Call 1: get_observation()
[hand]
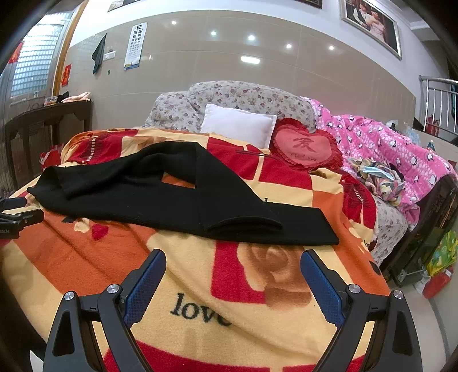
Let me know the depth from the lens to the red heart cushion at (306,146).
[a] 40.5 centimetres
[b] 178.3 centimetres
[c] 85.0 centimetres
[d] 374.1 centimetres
[c] 85.0 centimetres
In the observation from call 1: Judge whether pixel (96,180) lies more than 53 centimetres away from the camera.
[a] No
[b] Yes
[a] No
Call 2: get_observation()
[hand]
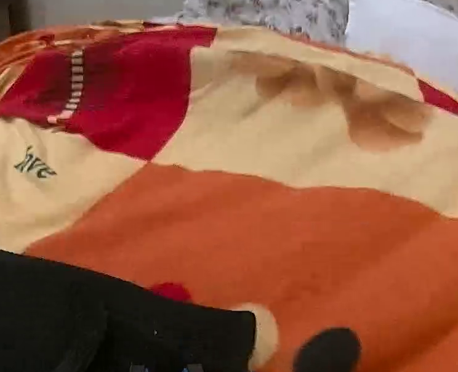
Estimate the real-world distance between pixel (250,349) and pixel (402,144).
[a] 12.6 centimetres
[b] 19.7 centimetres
[b] 19.7 centimetres
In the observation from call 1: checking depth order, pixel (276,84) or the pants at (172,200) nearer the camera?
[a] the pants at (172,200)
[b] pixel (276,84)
[a] the pants at (172,200)
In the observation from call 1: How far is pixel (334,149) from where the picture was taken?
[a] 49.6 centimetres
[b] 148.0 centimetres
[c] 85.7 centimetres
[c] 85.7 centimetres
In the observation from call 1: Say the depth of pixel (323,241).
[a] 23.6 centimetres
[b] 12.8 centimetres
[a] 23.6 centimetres
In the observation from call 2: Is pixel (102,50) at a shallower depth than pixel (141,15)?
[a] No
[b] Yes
[b] Yes
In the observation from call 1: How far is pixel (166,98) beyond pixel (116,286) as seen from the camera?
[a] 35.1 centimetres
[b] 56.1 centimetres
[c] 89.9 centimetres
[c] 89.9 centimetres
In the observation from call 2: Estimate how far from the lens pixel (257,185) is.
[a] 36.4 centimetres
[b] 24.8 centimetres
[b] 24.8 centimetres
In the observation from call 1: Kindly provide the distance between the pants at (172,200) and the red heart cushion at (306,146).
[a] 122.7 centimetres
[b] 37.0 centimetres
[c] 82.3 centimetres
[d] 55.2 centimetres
[c] 82.3 centimetres
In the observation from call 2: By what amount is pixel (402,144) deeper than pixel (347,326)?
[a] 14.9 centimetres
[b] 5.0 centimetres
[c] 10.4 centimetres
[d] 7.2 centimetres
[c] 10.4 centimetres
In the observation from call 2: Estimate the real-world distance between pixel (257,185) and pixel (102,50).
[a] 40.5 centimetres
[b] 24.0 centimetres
[b] 24.0 centimetres
